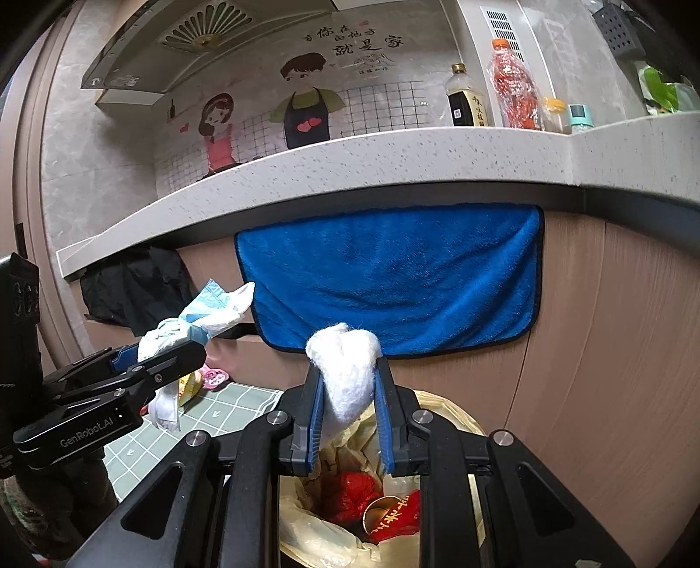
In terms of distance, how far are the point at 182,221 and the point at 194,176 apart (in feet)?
2.809

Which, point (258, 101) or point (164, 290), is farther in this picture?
point (258, 101)

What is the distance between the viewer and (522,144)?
18.4 cm

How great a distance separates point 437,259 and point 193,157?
1.130 metres

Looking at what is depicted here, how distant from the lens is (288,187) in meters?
0.260

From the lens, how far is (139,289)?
0.420m

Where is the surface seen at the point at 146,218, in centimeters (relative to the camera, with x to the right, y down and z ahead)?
(-32.3, -12.4, 32.8)

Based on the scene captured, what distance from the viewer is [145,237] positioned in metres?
0.343

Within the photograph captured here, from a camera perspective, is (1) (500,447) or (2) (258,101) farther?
(2) (258,101)

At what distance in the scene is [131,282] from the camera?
1.370 feet

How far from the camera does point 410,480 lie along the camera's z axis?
0.971 feet

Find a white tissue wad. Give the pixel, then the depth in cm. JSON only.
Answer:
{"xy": [346, 372], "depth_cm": 9.9}

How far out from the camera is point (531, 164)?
0.619 ft

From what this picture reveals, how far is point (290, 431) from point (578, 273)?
0.313 metres

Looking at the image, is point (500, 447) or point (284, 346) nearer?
point (500, 447)

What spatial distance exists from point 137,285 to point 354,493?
0.542 meters

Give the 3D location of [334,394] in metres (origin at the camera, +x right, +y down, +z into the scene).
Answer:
(-0.005, 0.037, 0.096)

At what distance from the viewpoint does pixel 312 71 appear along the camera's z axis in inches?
26.31

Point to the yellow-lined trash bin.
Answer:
[455,415]
